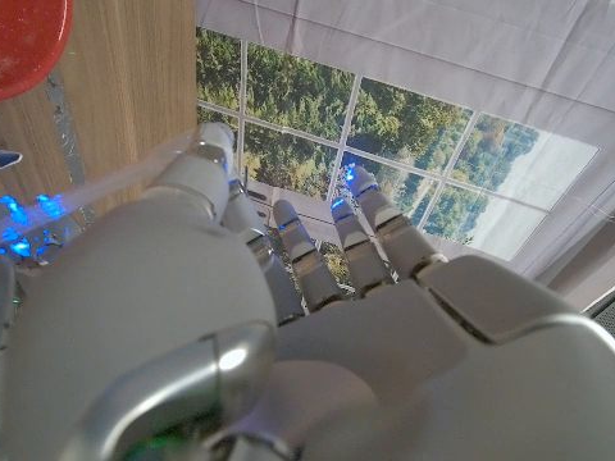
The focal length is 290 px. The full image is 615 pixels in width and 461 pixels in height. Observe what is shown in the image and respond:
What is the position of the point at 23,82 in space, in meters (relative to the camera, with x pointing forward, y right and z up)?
(0.231, -0.213, 0.102)

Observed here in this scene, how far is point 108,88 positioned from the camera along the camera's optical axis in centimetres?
36.7

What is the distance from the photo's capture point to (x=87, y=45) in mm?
327

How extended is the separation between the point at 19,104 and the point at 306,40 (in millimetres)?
359

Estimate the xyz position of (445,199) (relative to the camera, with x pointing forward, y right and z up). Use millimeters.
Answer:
(532, 264, 55)

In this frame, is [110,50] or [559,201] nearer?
[110,50]

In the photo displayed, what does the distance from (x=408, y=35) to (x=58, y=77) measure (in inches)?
16.96

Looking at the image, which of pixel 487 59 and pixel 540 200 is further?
pixel 540 200

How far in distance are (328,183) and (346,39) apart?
0.231 m

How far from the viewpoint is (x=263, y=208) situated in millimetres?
652

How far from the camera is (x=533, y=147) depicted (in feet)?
1.465

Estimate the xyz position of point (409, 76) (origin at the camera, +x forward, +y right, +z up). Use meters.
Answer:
(0.444, 0.161, 0.222)

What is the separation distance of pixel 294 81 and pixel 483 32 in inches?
11.37

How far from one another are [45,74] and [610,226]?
777mm

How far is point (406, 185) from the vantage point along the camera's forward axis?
539 mm

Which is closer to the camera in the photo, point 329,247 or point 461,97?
point 461,97

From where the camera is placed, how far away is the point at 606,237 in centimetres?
47.7

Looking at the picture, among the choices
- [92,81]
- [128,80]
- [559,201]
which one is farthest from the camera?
[559,201]

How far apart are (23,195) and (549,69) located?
0.660 m

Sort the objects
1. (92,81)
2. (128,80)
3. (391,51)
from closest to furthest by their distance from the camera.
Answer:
(92,81) < (128,80) < (391,51)

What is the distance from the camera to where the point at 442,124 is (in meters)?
0.467

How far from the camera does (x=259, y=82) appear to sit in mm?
513

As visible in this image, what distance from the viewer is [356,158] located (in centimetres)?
53.7
